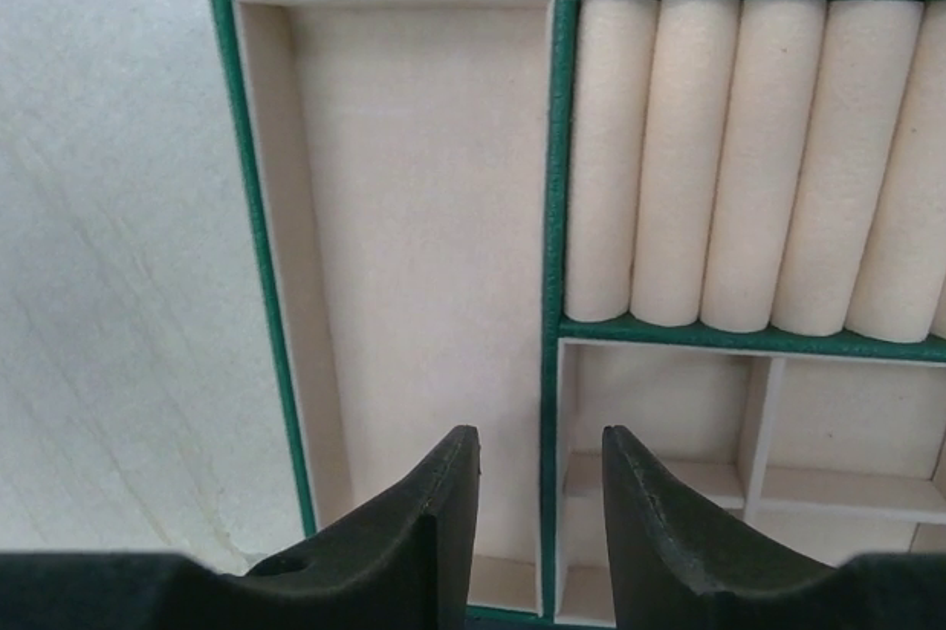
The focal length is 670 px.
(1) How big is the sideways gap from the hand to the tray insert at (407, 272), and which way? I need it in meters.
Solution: 0.034 m to the left.
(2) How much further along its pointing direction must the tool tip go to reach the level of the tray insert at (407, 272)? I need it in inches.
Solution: It's 1.8 in.
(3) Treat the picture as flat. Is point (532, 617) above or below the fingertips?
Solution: In the picture, point (532, 617) is below the fingertips.
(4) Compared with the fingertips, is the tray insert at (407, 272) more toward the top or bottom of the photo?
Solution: The tray insert at (407, 272) is closer to the top edge than the fingertips.
